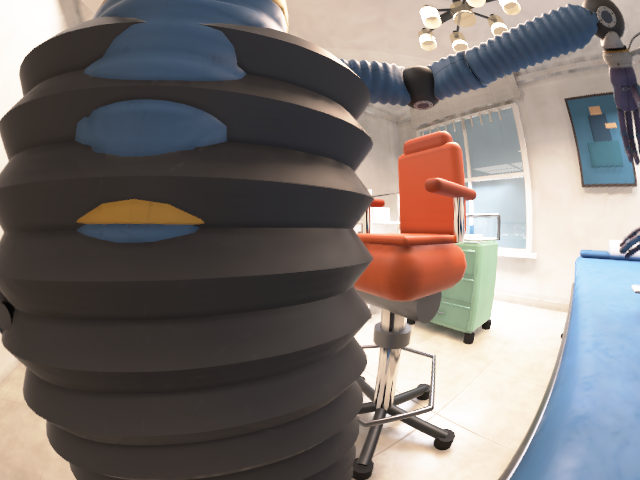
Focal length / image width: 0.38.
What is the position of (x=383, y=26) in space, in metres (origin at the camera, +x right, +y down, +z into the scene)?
(0.649, -2.181, 1.761)

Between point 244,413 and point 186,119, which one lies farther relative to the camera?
point 244,413

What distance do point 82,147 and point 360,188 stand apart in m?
0.202

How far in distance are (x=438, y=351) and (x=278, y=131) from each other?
189.4 centimetres

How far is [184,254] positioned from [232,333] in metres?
0.057

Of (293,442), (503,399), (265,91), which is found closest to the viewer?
(265,91)

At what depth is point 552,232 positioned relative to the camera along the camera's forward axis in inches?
76.29

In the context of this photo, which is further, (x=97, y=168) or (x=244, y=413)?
(x=244, y=413)

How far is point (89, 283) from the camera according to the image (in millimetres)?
87

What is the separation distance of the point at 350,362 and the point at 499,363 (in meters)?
1.725

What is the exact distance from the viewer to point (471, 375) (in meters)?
1.158

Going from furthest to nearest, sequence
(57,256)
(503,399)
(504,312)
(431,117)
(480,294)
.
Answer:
(431,117) → (504,312) → (480,294) → (503,399) → (57,256)

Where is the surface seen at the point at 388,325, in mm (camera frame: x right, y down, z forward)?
(253, 315, 839)

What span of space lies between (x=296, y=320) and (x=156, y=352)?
97mm

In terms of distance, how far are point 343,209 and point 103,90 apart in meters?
0.186

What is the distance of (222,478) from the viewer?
0.132m

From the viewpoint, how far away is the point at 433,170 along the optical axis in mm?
899

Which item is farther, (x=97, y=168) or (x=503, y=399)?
(x=503, y=399)

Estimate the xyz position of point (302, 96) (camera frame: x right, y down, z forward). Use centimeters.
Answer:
(-1.3, -10.3, 15.5)

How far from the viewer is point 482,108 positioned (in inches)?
101.48

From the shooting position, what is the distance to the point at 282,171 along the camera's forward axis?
147 mm

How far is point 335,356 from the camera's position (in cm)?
19.8

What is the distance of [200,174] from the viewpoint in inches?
4.65
